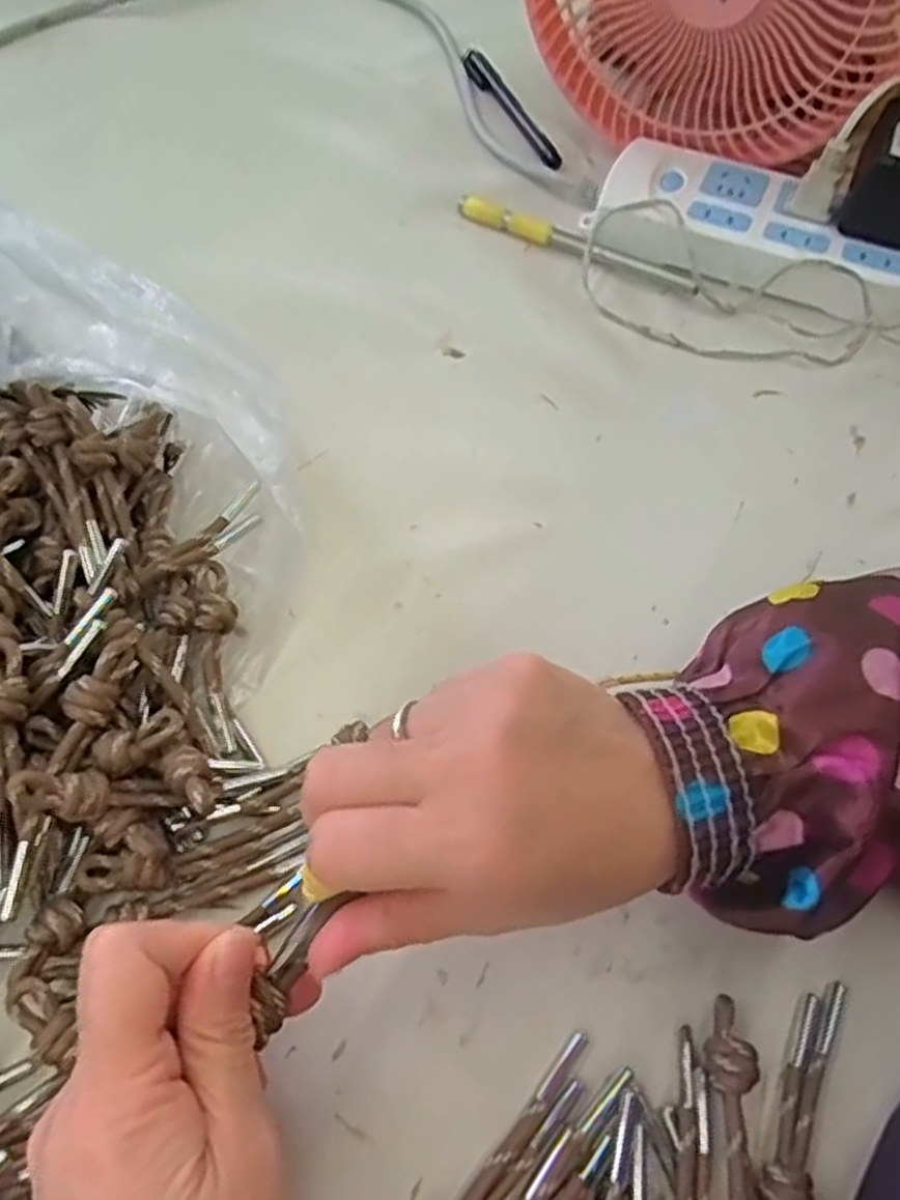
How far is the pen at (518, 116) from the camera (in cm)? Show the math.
Opposite edges: (465, 51), (558, 170)
Actual size across the line of sight: about 10.0 cm
Size in pixels = sqrt((558 - 465)^2 + (170 - 51)^2) = 151 px
Focal length: about 810 px
Distance from the camera = focal length * actual size / size in pixels = 810 * 10.0 / 151 = 53.6 cm
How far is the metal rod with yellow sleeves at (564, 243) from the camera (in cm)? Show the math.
Opposite edges: (458, 203), (695, 289)
Actual size across the line of sight: about 14.4 cm
Size in pixels = sqrt((695 - 458)^2 + (289 - 203)^2) = 252 px
Distance from the camera = focal length * actual size / size in pixels = 810 * 14.4 / 252 = 46.3 cm
